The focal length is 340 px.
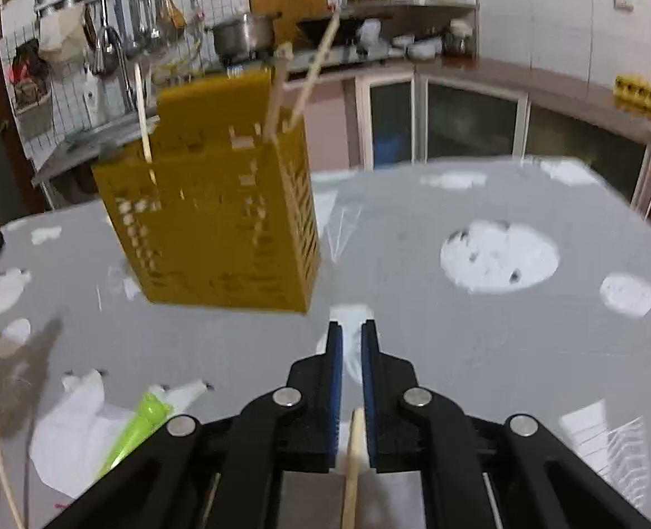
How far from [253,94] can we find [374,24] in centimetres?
164.2

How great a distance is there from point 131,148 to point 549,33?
1776 millimetres

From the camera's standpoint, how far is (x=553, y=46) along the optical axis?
111.6 cm

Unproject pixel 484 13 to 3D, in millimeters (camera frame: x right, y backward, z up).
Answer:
(825, -1317, 1318)

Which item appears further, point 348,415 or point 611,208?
point 611,208

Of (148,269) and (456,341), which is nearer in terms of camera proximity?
(456,341)

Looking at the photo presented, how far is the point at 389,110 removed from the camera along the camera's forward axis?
134.5 cm

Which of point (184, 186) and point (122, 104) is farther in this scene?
point (122, 104)

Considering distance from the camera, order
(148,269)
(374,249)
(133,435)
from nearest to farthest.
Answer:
(133,435) < (148,269) < (374,249)

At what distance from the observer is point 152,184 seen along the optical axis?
0.676ft

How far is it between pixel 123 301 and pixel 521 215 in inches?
15.96

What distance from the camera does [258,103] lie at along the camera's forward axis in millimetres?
236

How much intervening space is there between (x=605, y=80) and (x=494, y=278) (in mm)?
1548

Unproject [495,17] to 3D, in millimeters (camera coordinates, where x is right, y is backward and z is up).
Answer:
(864, -1279, 1272)

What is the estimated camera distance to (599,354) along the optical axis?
17.9 cm

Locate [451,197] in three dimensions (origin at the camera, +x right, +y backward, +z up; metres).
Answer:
(0.135, -0.349, 0.072)

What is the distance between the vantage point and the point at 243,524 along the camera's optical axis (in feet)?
0.14

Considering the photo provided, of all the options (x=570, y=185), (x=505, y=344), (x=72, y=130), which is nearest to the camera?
(x=505, y=344)

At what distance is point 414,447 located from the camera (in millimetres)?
66

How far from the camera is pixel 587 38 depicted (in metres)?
0.94

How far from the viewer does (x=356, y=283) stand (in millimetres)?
272

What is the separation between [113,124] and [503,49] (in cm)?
186.5

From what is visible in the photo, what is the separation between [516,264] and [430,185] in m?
0.15
